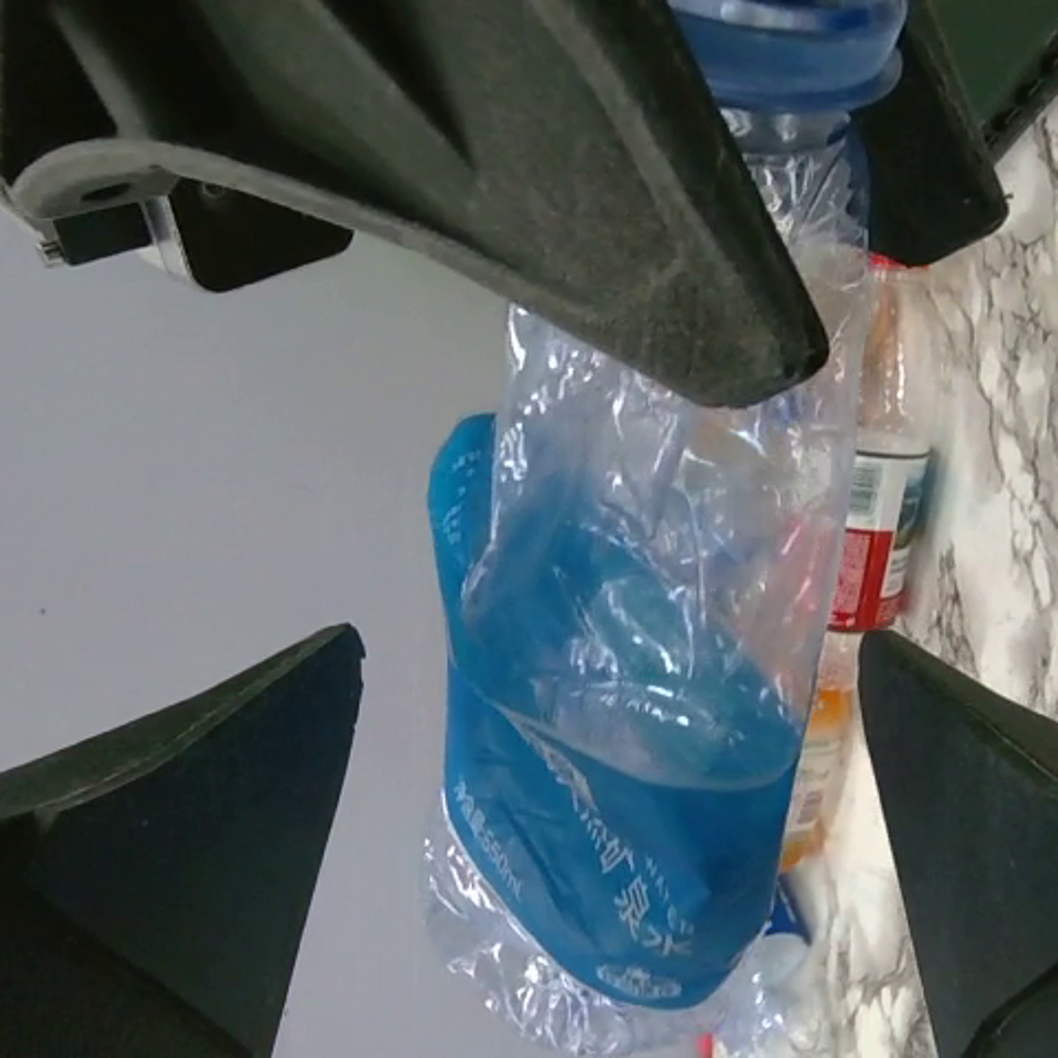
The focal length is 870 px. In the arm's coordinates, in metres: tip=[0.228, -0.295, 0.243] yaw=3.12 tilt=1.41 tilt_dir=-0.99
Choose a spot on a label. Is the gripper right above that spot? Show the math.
Label: pixel (889, 483)
Going straight down, the gripper lands: right of the picture
Error right in the picture ≈ -0.206 m
Error up in the picture ≈ 0.066 m
Picture right, in the arm's axes = (cos(yaw), sin(yaw)) = (cos(3.12), sin(3.12)) = (-1.000, 0.022)
Picture up, in the arm's axes = (-sin(yaw), cos(yaw)) = (-0.022, -1.000)
Move = error right * picture right + error up * picture up = -0.206 * (-1.000, 0.022) + 0.066 * (-0.022, -1.000) = (0.205, -0.071) m
Goal = tip + move = (0.228, -0.295) + (0.205, -0.071) = (0.433, -0.366) m
Length of the move = sqrt(0.205^2 + (-0.071)^2) = 0.217 m
Lined up (within 0.02 m)? 0.217 >= 0.02, so no
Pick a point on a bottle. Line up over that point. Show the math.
Bottle: pixel (629, 704)
Going straight down, the gripper lands: right of the picture
Error right in the picture ≈ 0.040 m (measured in the arm's xy plane; from this camera angle, the point appears left of the landing spot)
Error up in the picture ≈ -0.005 m
Picture right, in the arm's axes = (cos(yaw), sin(yaw)) = (cos(3.12), sin(3.12)) = (-1.000, 0.022)
Picture up, in the arm's axes = (-sin(yaw), cos(yaw)) = (-0.022, -1.000)
Move = error right * picture right + error up * picture up = 0.040 * (-1.000, 0.022) + (-0.005) * (-0.022, -1.000) = (-0.040, 0.006) m
Goal = tip + move = (0.228, -0.295) + (-0.040, 0.006) = (0.188, -0.289) m
Length of the move = sqrt((-0.040)^2 + 0.006^2) = 0.040 m
Lined up already (within 0.02 m)? 0.040 >= 0.02, so no
